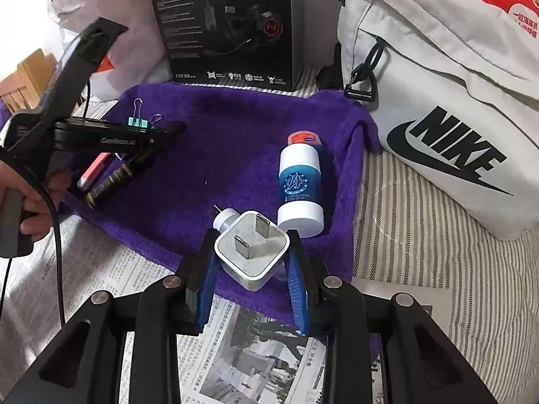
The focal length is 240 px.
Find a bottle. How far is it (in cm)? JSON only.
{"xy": [300, 211], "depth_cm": 16.7}
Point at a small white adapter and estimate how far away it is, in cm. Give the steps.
Pixel: (250, 247)
Endpoints: (226, 271), (264, 217)
Size in the image = √((264 − 226)² + (271 − 217)²) = 66 px
Real size ≈ 3.0 cm
Distance = focal length × real size / size in the image = 240 × 3.0 / 66 = 10.9 cm
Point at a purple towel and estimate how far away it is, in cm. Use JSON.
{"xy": [224, 162], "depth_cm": 25.2}
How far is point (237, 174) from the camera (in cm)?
24.1
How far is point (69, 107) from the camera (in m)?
0.134
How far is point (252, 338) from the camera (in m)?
0.147
